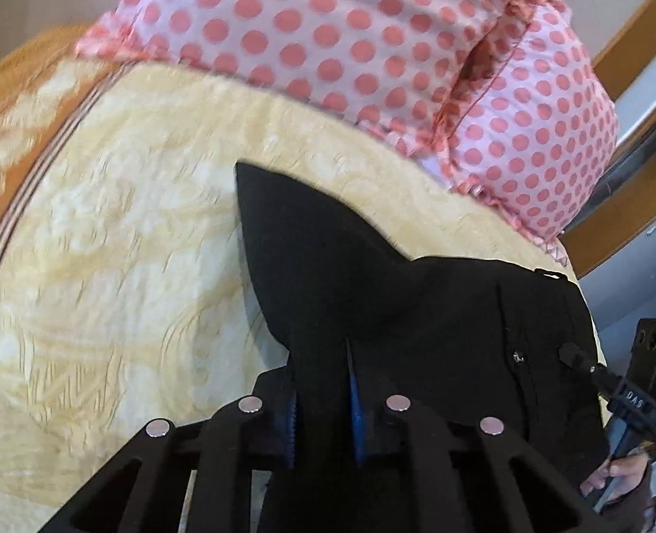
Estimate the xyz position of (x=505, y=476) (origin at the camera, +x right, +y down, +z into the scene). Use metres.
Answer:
(0.039, 0.046, 0.046)

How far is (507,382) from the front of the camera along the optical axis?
158 mm

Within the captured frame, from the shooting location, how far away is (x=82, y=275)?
11.9 centimetres

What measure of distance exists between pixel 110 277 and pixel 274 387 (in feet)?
0.350

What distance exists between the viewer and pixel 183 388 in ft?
0.397

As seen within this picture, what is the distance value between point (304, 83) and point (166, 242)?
243 millimetres

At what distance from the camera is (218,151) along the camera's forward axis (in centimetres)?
20.8

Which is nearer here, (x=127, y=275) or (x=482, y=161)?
(x=127, y=275)

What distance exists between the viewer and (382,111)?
0.330 m

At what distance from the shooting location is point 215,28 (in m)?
0.228

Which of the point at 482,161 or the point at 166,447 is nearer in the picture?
the point at 166,447

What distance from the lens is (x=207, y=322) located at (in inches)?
5.68

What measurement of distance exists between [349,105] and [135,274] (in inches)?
11.55

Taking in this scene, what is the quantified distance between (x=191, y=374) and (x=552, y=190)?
0.577m

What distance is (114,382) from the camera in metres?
0.105

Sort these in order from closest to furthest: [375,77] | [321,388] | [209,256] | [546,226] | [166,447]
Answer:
[166,447], [321,388], [209,256], [375,77], [546,226]

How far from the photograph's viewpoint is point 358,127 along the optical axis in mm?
338

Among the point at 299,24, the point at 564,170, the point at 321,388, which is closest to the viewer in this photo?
the point at 321,388

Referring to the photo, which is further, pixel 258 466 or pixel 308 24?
pixel 308 24

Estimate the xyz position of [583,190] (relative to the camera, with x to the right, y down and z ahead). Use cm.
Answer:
(51.3, -15.3, 43.7)

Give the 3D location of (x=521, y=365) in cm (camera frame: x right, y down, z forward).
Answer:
(13.0, 6.6, 16.6)

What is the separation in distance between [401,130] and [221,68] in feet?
0.757

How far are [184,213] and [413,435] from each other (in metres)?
0.168
